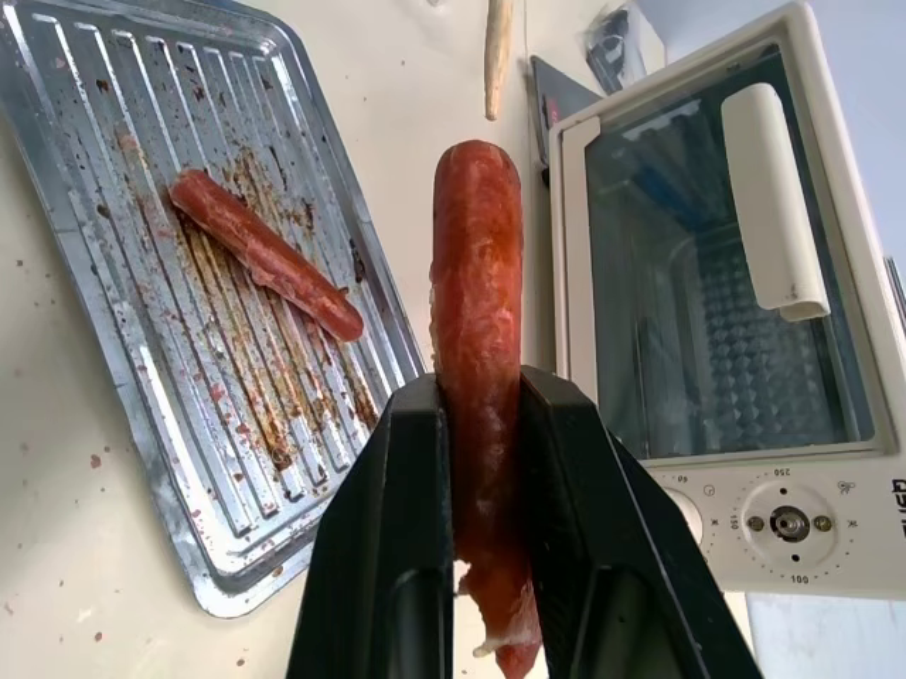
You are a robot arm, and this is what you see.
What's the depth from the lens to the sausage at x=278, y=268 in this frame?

about 21.7 cm

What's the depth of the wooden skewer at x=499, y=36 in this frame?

about 18.4 cm

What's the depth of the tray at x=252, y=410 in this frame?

about 21.4 cm

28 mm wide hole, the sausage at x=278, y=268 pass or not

yes

